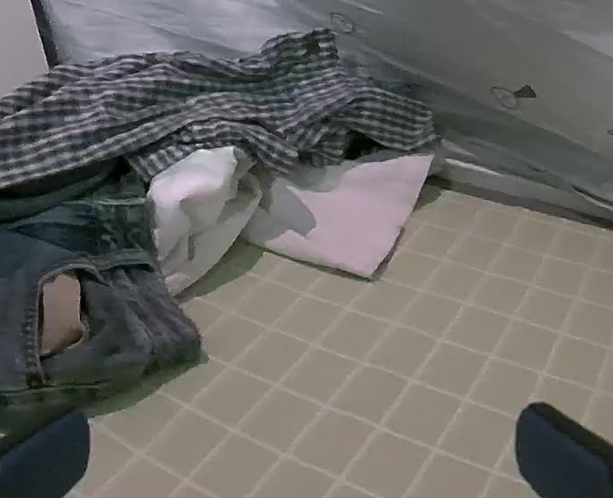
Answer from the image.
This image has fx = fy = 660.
Q1. Work out how far the spot at pixel column 55, row 109 is from the camera's viewpoint. Round it.
A1. 45 cm

Q2. Camera-to-spot at pixel column 227, row 314 range? Round it.
A2. 49 cm

Q3. Need depth of the green gridded worktop at column 473, row 341 from the camera. Round it.
A3. 45 cm

